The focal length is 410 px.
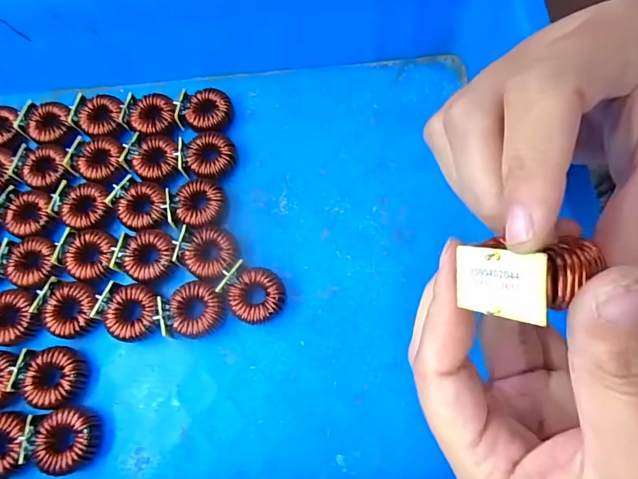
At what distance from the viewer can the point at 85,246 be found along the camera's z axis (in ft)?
0.920

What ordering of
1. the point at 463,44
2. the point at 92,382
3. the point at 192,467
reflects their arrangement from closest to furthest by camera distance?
the point at 192,467 < the point at 92,382 < the point at 463,44

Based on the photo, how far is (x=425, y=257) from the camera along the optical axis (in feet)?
0.895

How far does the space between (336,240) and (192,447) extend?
0.158 m

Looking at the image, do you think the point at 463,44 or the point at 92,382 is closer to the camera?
the point at 92,382

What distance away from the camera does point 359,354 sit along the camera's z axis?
25.8 cm

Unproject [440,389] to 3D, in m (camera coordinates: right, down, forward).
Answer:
(0.039, 0.048, 0.131)

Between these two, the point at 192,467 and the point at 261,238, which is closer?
the point at 192,467

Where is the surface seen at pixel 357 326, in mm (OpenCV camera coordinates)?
(25, 57, 264)

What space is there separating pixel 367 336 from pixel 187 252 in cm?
13.1

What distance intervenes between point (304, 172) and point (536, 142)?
0.695 ft

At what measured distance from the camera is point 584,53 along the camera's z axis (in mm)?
105

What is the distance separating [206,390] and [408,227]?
6.72 inches

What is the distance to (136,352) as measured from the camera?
0.880ft

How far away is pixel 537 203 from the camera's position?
0.335 feet

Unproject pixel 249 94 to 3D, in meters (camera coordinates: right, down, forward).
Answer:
(-0.057, -0.117, 0.328)

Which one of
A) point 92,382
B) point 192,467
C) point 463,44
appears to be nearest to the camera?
point 192,467

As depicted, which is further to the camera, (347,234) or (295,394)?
(347,234)

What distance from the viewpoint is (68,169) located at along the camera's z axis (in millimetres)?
304

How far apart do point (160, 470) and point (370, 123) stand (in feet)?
0.888

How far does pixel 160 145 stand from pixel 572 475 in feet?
0.978

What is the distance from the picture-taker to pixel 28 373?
252 millimetres

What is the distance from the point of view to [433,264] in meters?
0.271
